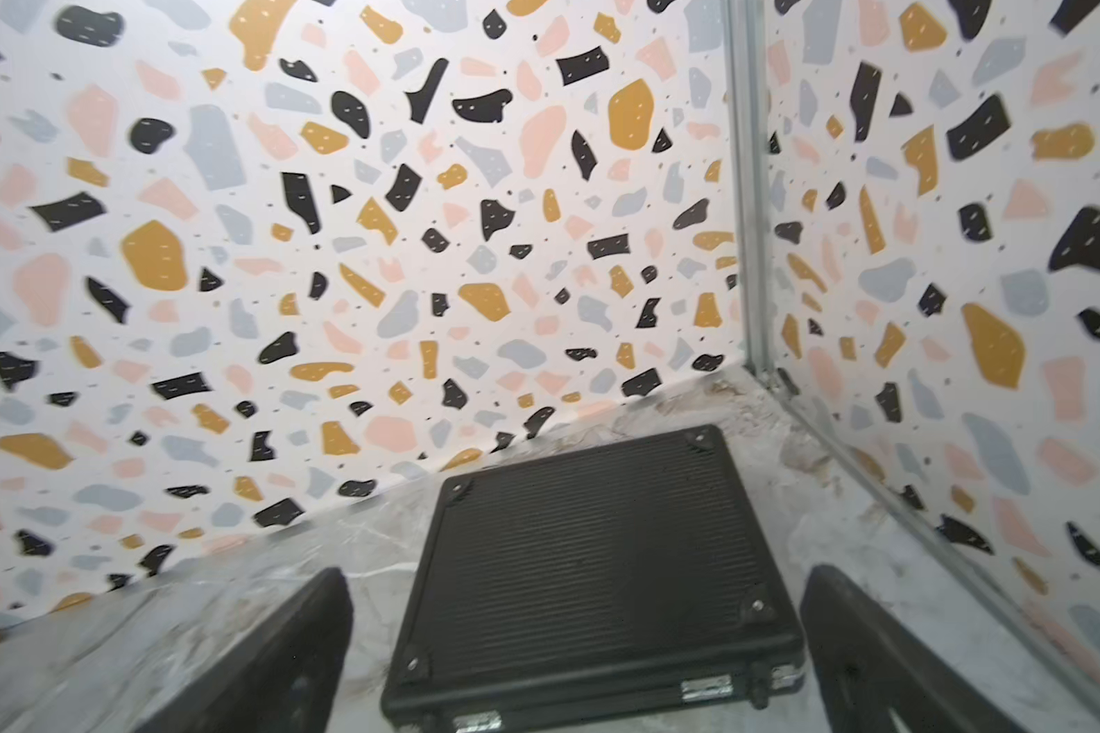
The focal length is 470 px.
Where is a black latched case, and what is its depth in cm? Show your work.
Position in the image: (600, 598)
Opposite edges: (409, 602), (773, 562)
Apparent size = sqrt((773 - 409)^2 + (602 - 562)^2) = 366 px
Actual size ≈ 28.4 cm
Distance from the camera = focal length * actual size / apparent size = 470 * 28.4 / 366 = 36.5 cm
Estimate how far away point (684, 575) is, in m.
0.347
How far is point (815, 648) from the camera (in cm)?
9.3
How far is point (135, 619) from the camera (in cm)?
50.8
